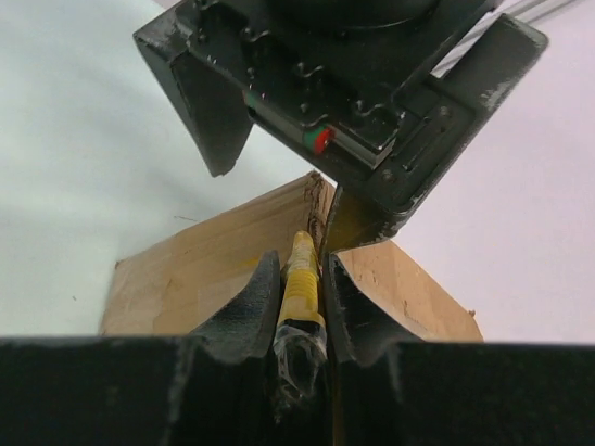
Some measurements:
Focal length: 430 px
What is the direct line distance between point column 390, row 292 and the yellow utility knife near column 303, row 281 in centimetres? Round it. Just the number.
17
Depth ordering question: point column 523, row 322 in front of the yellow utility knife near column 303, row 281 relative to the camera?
No.
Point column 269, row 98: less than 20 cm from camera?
Yes.
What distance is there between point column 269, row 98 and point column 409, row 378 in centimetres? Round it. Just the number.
10
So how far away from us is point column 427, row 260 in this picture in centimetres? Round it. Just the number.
63
